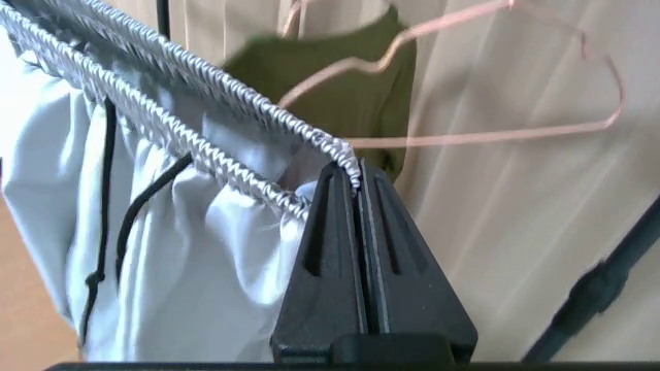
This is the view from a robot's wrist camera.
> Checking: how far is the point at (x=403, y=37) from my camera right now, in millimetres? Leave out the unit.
539
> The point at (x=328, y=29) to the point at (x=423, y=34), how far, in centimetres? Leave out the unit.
17.7
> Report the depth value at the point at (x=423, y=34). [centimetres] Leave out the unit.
55.5
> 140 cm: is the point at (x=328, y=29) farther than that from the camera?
Nope
